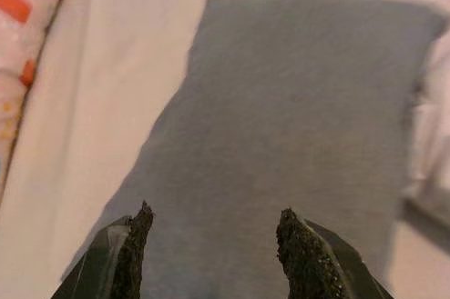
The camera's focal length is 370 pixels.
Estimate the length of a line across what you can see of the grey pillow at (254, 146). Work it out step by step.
Physical span ≈ 22.5 cm
Edges: (165, 107), (397, 210)
Apparent span = √((397 − 165)² + (210 − 107)²) = 254 px
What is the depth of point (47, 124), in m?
0.528
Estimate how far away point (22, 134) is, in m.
0.527
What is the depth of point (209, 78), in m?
0.348
